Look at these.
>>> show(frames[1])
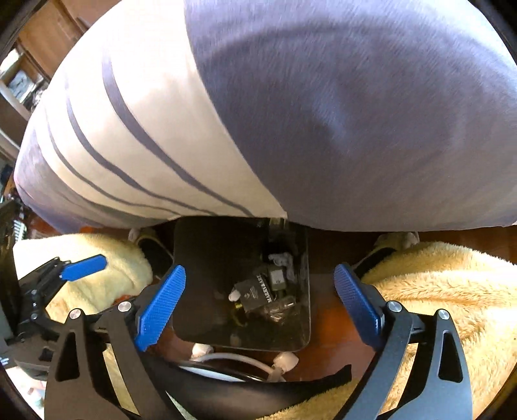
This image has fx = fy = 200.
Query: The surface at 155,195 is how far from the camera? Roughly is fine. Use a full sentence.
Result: By my estimate, the surface at 155,195 is 16 centimetres from the camera.
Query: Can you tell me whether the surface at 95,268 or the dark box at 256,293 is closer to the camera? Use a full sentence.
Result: Looking at the surface at 95,268 and the dark box at 256,293, the camera sits closer to the surface at 95,268.
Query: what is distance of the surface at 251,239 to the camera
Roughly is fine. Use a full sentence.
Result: The picture puts the surface at 251,239 at a depth of 47 centimetres.
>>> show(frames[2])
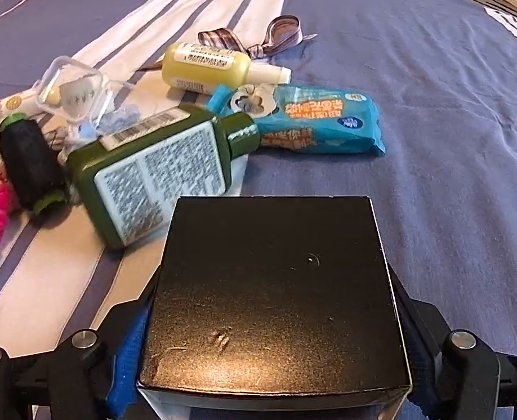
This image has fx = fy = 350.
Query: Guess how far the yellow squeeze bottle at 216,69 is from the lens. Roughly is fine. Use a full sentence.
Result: The estimated depth of the yellow squeeze bottle at 216,69 from the camera is 20 centimetres.
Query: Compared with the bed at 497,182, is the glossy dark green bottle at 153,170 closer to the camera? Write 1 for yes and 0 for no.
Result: 1
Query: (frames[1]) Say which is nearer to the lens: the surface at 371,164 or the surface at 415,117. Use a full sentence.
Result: When the surface at 371,164 and the surface at 415,117 are compared by distance to the camera, the closer is the surface at 415,117.
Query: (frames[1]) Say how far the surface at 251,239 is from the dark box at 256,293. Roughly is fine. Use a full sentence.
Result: The estimated distance from the dark box at 256,293 to the surface at 251,239 is 12 centimetres.
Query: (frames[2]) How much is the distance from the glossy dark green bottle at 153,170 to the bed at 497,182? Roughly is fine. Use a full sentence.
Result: Measured point to point, the glossy dark green bottle at 153,170 and the bed at 497,182 are 18 centimetres apart.
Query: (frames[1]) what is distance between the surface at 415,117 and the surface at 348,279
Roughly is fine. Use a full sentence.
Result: In the real scene, the surface at 415,117 and the surface at 348,279 are separated by 8 centimetres, point to point.
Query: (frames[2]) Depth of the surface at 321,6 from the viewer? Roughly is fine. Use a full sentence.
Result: The camera sees the surface at 321,6 at a depth of 38 centimetres.
